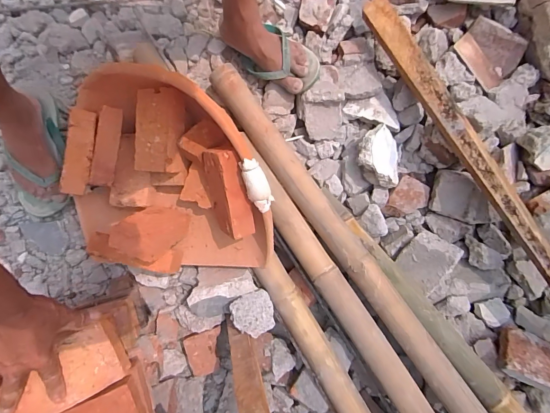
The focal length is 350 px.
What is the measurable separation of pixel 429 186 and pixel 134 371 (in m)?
0.697

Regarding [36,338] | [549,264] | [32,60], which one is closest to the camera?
[36,338]

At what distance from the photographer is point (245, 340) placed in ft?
2.039

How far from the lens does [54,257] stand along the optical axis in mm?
712

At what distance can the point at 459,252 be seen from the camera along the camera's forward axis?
0.716 meters

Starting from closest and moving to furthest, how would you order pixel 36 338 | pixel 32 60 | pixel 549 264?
pixel 36 338 → pixel 549 264 → pixel 32 60

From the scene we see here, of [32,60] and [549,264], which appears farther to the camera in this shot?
[32,60]

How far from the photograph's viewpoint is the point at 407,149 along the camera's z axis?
824 mm

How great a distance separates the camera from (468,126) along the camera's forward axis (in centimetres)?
69.1

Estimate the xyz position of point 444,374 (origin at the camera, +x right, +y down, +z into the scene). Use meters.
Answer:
(0.312, 0.310, 0.632)

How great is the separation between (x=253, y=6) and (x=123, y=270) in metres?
0.596

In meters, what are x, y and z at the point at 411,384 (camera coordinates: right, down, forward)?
(0.258, 0.336, 0.648)

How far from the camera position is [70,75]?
796 millimetres

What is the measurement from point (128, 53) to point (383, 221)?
690 millimetres

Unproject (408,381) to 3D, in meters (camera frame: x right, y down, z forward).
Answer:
(0.252, 0.330, 0.649)

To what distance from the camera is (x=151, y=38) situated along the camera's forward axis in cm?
78.1

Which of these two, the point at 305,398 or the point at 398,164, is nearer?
the point at 305,398

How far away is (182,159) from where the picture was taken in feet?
2.250

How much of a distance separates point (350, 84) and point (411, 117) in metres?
0.162

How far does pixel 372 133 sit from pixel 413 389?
0.514m

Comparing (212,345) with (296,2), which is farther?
(296,2)

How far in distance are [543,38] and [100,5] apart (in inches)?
39.21

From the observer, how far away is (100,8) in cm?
82.7
